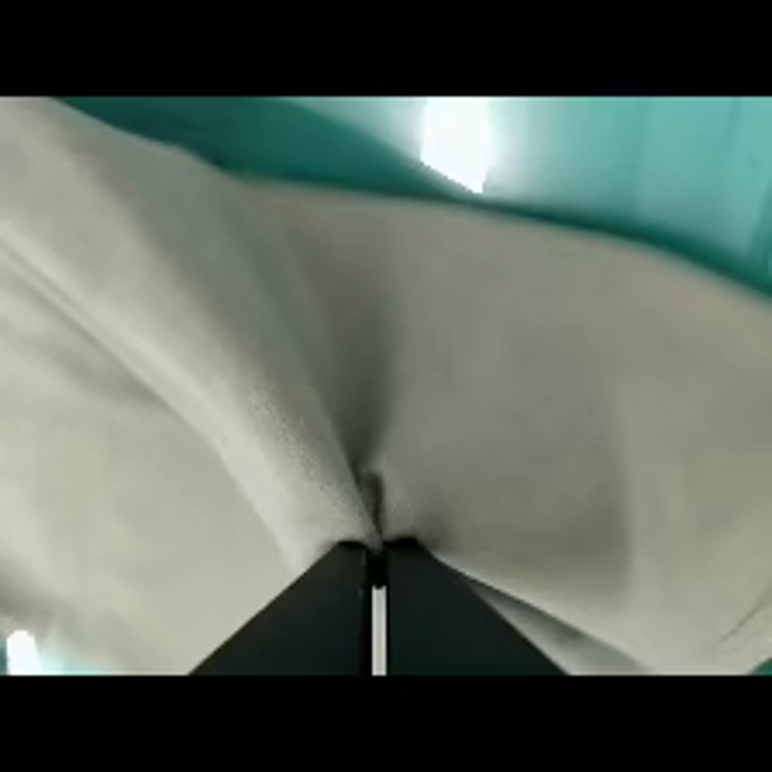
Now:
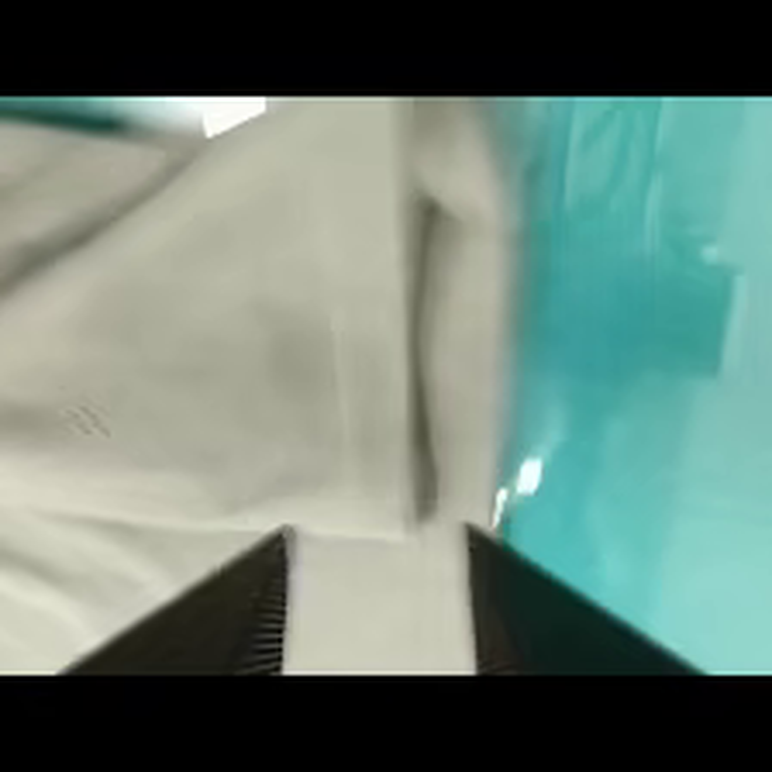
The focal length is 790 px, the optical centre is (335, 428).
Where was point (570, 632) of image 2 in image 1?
on the gripper
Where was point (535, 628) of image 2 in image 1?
on the gripper
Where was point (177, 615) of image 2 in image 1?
on the gripper
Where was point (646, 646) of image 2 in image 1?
on the gripper
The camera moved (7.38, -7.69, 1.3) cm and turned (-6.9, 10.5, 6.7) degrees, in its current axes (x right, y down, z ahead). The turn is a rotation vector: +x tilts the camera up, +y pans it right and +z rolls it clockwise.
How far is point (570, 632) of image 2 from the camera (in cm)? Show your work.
Match in image 1: it moves with the camera, so can't triangulate
Estimated depth ≈ 11.4 cm
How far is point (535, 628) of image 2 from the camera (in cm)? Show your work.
Match in image 1: it moves with the camera, so can't triangulate
Estimated depth ≈ 11.7 cm
